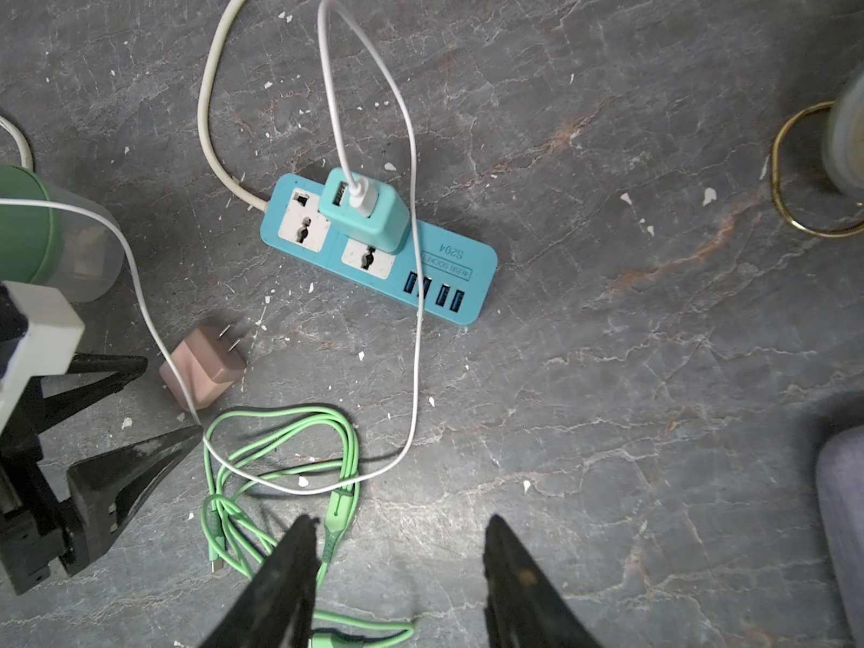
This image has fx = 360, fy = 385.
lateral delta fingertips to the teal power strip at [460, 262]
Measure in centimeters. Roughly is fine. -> 3 centimeters to the right
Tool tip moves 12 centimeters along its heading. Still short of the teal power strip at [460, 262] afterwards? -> yes
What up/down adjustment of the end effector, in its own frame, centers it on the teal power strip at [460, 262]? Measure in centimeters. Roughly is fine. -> 2 centimeters up
